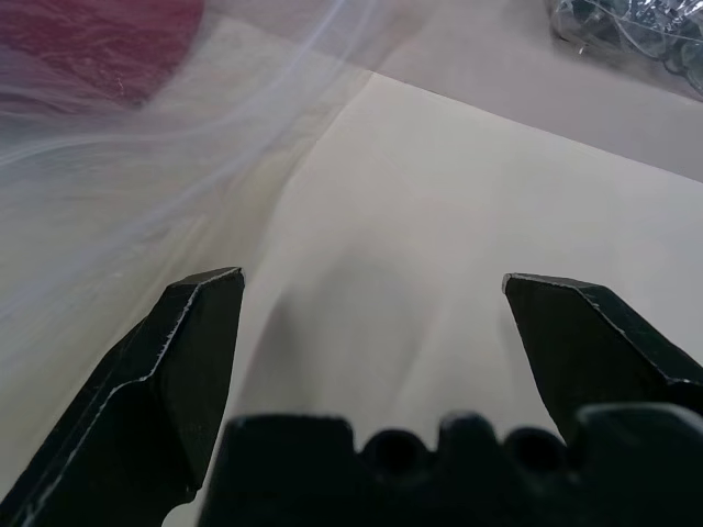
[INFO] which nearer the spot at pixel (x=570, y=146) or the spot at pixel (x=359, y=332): The spot at pixel (x=359, y=332).
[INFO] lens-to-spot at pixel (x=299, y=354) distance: 12 centimeters.
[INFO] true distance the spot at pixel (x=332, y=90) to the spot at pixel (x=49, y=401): 16 centimeters.
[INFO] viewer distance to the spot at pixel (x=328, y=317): 13 centimeters.
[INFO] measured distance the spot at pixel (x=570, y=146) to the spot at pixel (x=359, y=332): 14 centimeters.
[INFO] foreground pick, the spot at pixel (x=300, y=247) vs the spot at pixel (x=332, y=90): The spot at pixel (x=300, y=247).
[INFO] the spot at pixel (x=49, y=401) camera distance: 10 centimeters.
